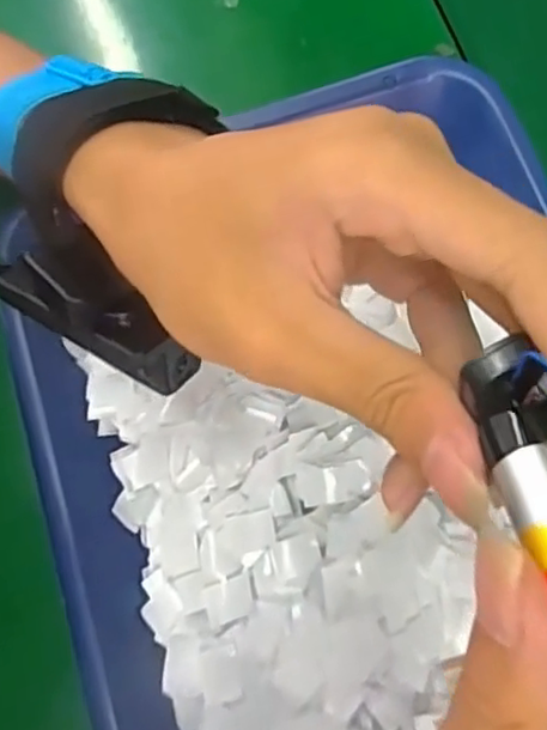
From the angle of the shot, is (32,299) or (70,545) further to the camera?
(70,545)

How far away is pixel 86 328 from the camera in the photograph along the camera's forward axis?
24.1 cm

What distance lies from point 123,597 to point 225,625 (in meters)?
0.043

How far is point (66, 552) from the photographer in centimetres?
33.4

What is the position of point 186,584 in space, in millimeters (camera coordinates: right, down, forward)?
(-32, 84, 335)

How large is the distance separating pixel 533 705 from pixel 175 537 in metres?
0.229

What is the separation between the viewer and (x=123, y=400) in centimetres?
34.4

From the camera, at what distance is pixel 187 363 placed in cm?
25.4

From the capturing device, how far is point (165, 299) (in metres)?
0.183

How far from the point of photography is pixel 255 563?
1.113ft

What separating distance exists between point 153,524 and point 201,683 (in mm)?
63

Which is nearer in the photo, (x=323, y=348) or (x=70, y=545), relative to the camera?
(x=323, y=348)

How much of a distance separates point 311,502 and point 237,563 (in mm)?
38

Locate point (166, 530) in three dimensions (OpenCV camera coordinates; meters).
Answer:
(-0.042, 0.065, 0.345)

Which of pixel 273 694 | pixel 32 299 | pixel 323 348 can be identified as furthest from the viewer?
pixel 273 694

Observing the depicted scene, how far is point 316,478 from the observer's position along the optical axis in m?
0.340

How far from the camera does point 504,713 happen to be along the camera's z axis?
0.132 m

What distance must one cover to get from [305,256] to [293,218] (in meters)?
0.012

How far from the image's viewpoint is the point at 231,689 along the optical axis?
0.326 metres

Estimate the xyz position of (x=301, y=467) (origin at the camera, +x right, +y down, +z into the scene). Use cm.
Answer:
(1.4, 4.1, 34.0)

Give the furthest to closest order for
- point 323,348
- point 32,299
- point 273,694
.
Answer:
1. point 273,694
2. point 32,299
3. point 323,348

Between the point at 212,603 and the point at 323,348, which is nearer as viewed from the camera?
the point at 323,348

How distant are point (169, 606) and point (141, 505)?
4.1cm
